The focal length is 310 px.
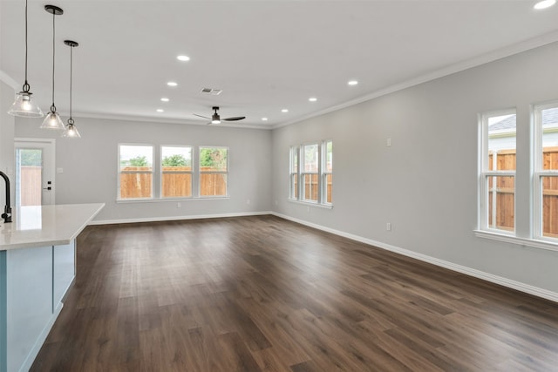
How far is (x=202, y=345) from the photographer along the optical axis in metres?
2.37

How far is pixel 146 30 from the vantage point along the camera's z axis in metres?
3.11

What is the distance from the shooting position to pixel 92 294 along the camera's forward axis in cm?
335

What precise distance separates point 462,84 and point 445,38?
1012 mm

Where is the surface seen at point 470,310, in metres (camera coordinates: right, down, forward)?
(1.81, 1.18, 2.95)

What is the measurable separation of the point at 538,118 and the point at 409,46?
1.58 m

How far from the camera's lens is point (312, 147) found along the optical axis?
770 centimetres

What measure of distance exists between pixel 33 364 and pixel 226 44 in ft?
10.7

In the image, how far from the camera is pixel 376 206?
18.1 feet

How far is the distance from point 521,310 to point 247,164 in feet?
24.3

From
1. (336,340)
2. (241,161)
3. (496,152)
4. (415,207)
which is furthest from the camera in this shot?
(241,161)

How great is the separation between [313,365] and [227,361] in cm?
59

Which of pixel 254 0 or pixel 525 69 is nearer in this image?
pixel 254 0

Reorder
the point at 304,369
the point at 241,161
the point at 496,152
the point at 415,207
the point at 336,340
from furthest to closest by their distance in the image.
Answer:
the point at 241,161, the point at 415,207, the point at 496,152, the point at 336,340, the point at 304,369

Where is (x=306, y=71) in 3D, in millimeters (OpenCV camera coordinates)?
(381, -1596, 4332)

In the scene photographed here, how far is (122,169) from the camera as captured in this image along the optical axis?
7.98m

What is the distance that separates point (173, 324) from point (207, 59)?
3037 millimetres

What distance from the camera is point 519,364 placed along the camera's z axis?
2125 mm

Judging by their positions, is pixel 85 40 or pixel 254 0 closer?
pixel 254 0

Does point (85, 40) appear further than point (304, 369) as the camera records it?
Yes

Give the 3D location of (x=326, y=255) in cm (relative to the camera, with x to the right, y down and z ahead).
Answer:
(75, 110, 491)

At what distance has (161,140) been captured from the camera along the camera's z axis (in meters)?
8.32

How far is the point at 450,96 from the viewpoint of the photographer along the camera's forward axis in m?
4.21
